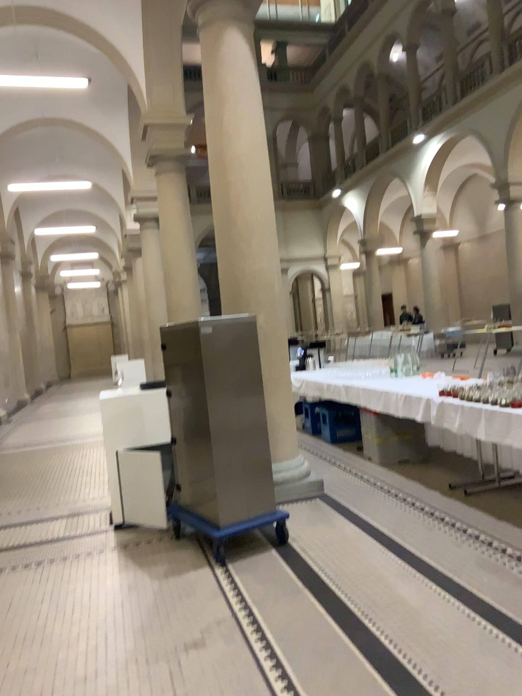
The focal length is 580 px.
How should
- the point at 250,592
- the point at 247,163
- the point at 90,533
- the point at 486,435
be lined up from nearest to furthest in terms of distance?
the point at 250,592 < the point at 486,435 < the point at 90,533 < the point at 247,163

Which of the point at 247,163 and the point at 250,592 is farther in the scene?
the point at 247,163

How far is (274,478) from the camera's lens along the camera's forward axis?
183 inches

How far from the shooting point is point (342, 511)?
4250 millimetres

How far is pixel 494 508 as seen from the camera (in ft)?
13.4

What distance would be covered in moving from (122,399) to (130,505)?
2.62 feet

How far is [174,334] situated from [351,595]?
74.4 inches

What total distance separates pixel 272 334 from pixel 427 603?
258 centimetres

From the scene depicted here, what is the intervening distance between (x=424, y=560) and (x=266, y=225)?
2797 millimetres

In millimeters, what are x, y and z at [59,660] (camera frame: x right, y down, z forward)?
(-906, 1410, 2600)

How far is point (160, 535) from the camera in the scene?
4.12m

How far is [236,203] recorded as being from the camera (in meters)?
4.71

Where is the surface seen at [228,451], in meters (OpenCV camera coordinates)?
(-0.21, 0.65, 3.59)

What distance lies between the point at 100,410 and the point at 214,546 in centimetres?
144

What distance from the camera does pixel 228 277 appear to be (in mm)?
4781

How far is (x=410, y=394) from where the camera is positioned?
4672 millimetres

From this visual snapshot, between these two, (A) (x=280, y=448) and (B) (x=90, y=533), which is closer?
(B) (x=90, y=533)

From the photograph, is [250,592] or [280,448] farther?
[280,448]

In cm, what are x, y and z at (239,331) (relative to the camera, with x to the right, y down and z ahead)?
(-14, -9, 365)

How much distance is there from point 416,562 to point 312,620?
798 mm

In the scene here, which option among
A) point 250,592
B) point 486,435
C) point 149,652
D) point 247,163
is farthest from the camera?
point 247,163

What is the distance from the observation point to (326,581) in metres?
3.10

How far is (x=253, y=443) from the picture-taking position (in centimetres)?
368
